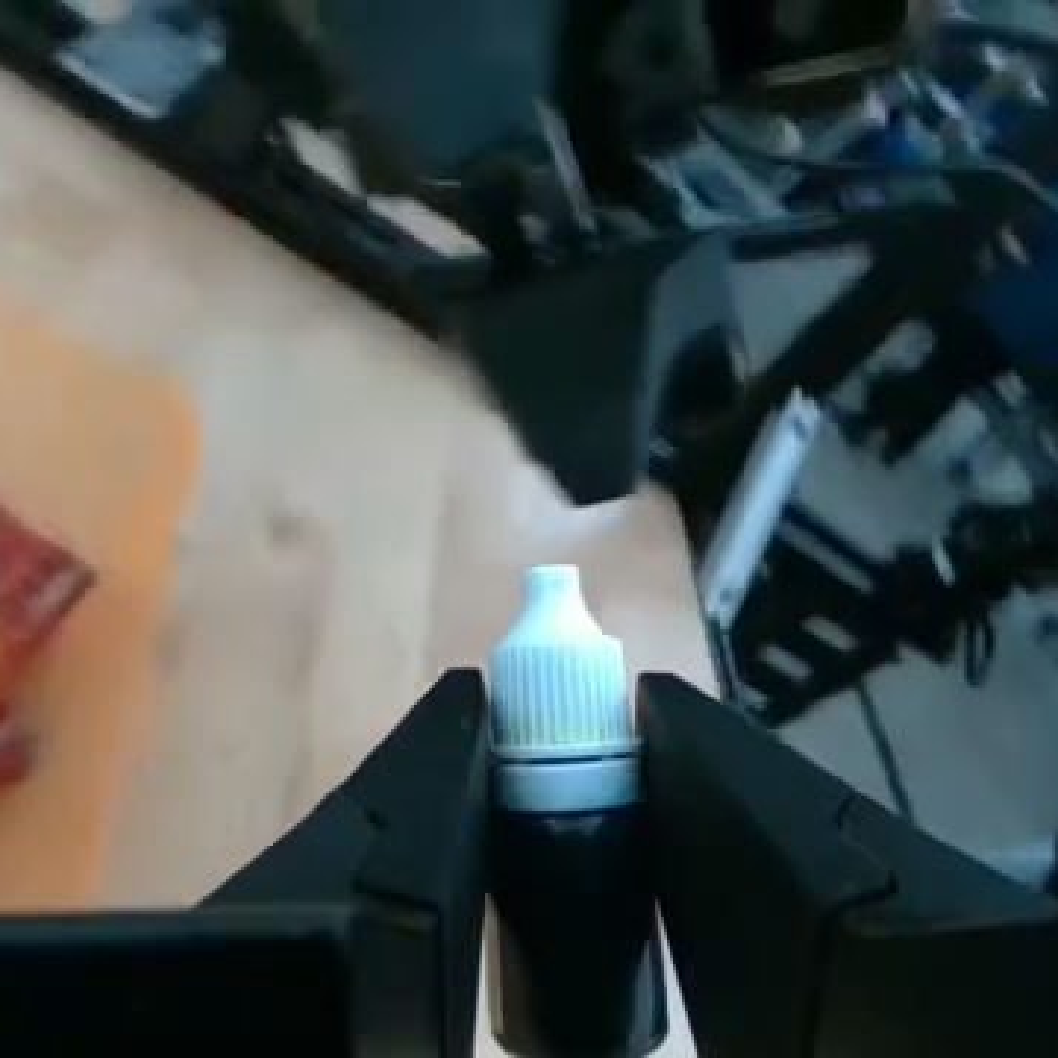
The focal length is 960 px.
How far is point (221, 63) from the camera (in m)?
0.520
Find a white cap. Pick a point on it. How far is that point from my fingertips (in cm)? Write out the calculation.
Where the fingertips would meet: pixel (557, 705), depth: about 11.0 cm
White cap: pixel (562, 674), depth: about 10.2 cm
Forward = object depth - fingertip depth = 10.2 - 11.0 = -0.8 cm
Right of the fingertips: about 0.0 cm
Down from the fingertips: about -0.5 cm
Straight-line distance = sqrt(forward^2 + right^2 + down^2) = sqrt((-0.8)^2 + 0.0^2 + (-0.5)^2) = 0.9 cm
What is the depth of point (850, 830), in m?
0.069
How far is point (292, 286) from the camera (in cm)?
51.8
